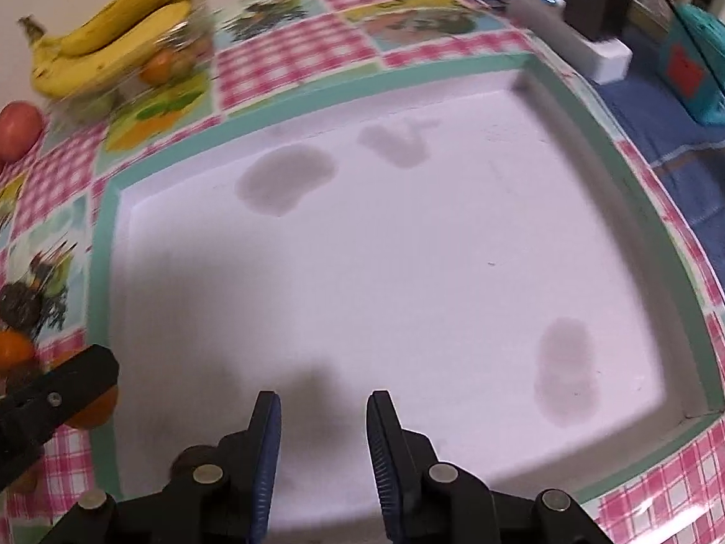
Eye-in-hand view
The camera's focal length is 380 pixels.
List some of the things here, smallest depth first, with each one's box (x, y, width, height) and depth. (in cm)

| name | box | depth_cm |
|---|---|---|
| yellow banana | [19, 1, 172, 98] | 23.9 |
| orange fruit | [139, 48, 35, 39] | 27.8 |

